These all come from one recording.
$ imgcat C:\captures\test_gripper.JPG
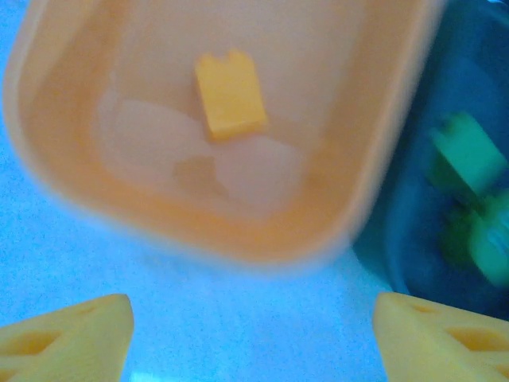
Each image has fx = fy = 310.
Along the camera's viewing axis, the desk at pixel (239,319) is 8in out.
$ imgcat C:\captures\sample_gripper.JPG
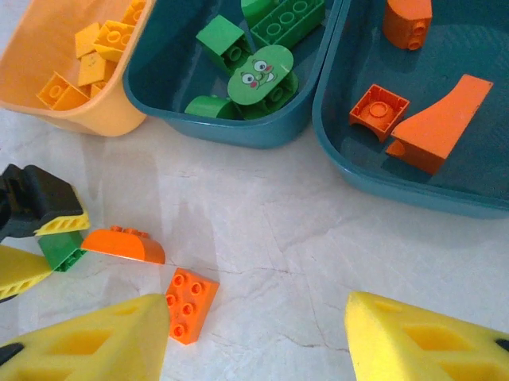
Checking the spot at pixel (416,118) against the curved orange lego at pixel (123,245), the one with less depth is the spot at pixel (416,118).
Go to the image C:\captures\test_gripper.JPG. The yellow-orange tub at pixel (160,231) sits 7in from the camera.
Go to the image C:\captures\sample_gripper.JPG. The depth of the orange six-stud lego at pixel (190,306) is 9in.
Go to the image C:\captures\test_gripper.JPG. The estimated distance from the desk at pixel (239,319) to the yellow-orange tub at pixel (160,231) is 3in.
